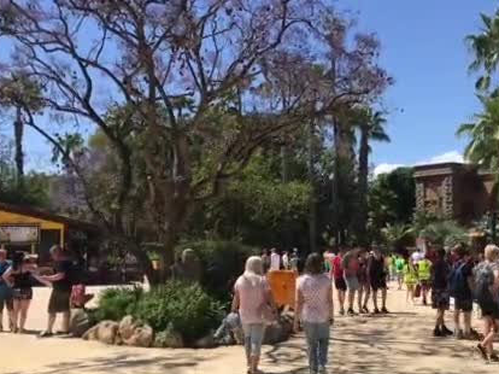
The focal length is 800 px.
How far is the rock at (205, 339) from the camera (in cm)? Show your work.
Endpoints: (193, 345), (213, 334)
Actual size ≈ 35.9 cm
Apparent size = √((213 − 193)² + (345 − 334)²) = 23 px
Depth = focal length × actual size ÷ apparent size = 800 × 35.9 ÷ 23 = 1248.7 cm
